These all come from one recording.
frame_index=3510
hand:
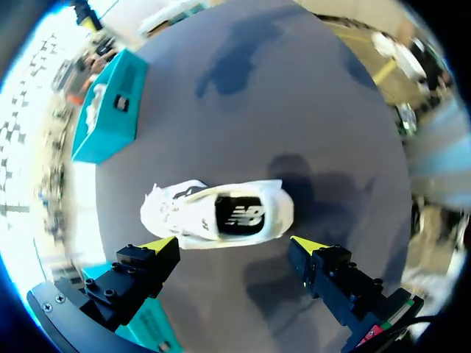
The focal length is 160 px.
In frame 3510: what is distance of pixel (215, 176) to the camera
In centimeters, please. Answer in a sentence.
It's about 28.6 cm away.
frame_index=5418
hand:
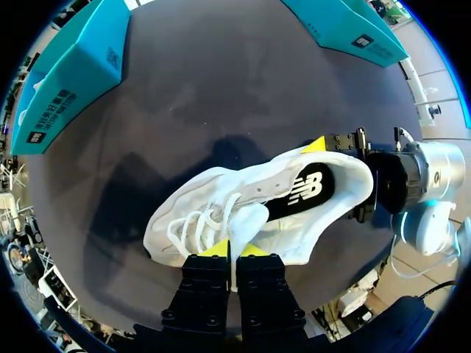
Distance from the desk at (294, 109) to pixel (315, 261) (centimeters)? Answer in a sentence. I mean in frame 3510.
It comes to 25.9 cm.
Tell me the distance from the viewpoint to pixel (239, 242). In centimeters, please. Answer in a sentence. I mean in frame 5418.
That's 10.6 cm.
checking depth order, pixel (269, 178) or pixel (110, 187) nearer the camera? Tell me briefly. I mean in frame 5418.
pixel (269, 178)
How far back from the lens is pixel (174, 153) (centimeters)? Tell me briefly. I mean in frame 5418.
Approximately 20.7 cm.
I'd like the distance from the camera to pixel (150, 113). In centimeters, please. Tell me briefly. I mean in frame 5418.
Roughly 19.7 cm from the viewpoint.
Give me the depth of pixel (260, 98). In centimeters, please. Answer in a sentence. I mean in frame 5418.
That's 21.0 cm.
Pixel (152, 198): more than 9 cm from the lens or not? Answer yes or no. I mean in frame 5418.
Yes
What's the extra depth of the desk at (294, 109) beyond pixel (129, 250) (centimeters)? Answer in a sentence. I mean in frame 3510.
The desk at (294, 109) sits 18.3 cm further back.
